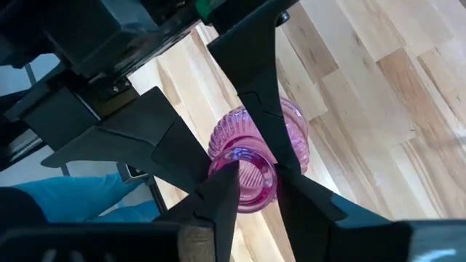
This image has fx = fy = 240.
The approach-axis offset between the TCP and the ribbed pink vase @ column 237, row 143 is 1.4 cm.
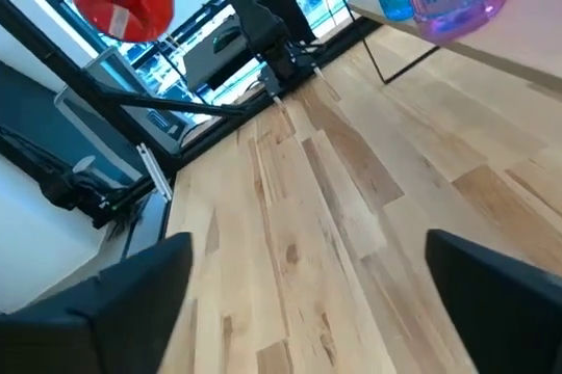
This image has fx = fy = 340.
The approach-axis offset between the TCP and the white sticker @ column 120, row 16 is 16.6 cm.
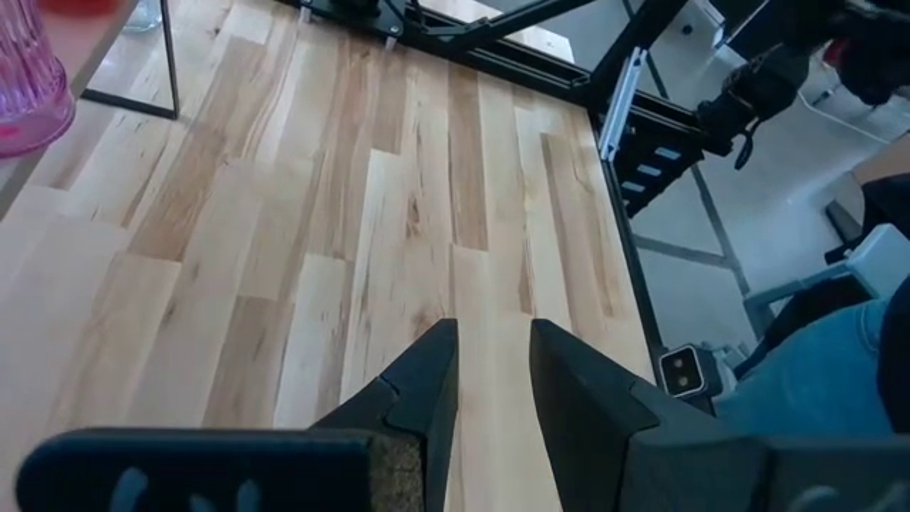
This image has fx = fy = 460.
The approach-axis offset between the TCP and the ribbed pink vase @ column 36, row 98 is 11.4 cm.
